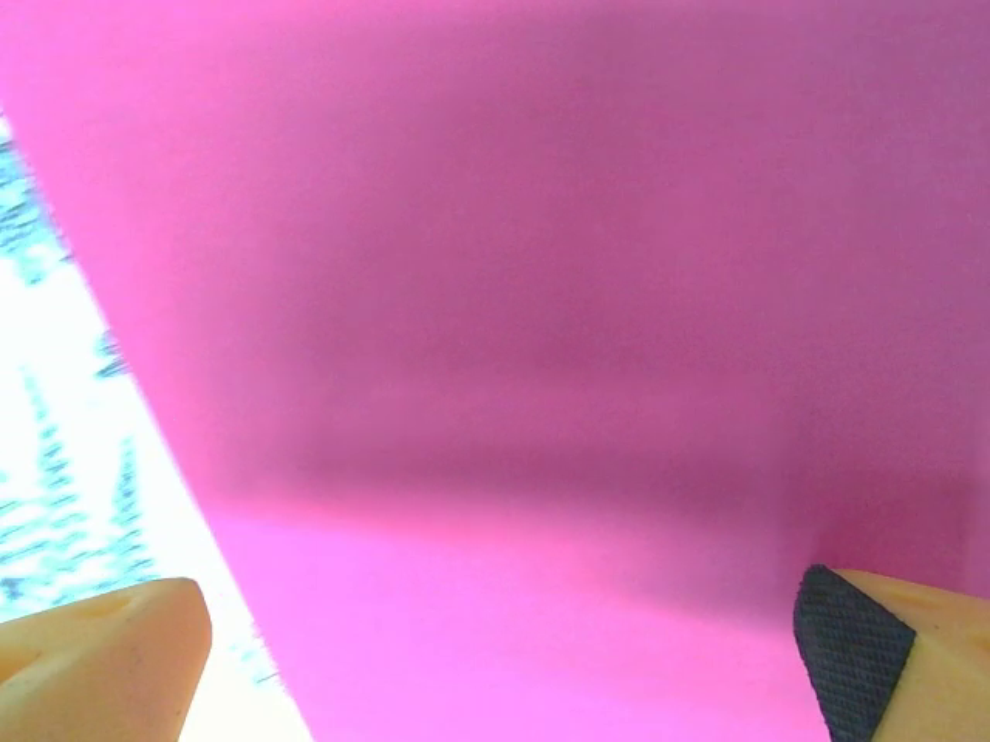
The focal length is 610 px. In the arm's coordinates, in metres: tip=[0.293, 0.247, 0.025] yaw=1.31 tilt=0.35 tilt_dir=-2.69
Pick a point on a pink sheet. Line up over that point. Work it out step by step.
Pink sheet: pixel (545, 323)
Spot straight below the gripper: (525, 556)
Gap right in the picture ≈ 0.003 m
Gap up in the picture ≈ 0.041 m
Picture right, in the arm's axes = (cos(yaw), sin(yaw)) = (cos(1.31), sin(1.31)) = (0.258, 0.966)
Picture up, in the arm's axes = (-sin(yaw), cos(yaw)) = (-0.966, 0.258)
Move = gap right × picture right + gap up × picture up = 0.003 × (0.258, 0.966) + 0.041 × (-0.966, 0.258) = (-0.039, 0.013) m
New position = tip + move = (0.293, 0.247) + (-0.039, 0.013) = (0.254, 0.260) m
Length of the move = √((-0.039)² + 0.013²) = 0.041 m
Already lined up (within 0.02 m)? 0.041 ≥ 0.02, so no
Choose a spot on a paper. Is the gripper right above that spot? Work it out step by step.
Paper: pixel (101, 517)
Spot straight below the gripper: (525, 556)
Gap right in the picture ≈ -0.091 m
Gap up in the picture ≈ 0.000 m
Picture right, in the arm's axes = (cos(yaw), sin(yaw)) = (cos(1.31), sin(1.31)) = (0.258, 0.966)
Picture up, in the arm's axes = (-sin(yaw), cos(yaw)) = (-0.966, 0.258)
Move = gap right × picture right + gap up × picture up = -0.091 × (0.258, 0.966) + 0.000 × (-0.966, 0.258) = (-0.023, -0.088) m
New position = tip + move = (0.293, 0.247) + (-0.023, -0.088) = (0.270, 0.159) m
Length of the move = √((-0.023)² + (-0.088)²) = 0.091 m
Lined up (within 0.02 m)? 0.091 ≥ 0.02, so no
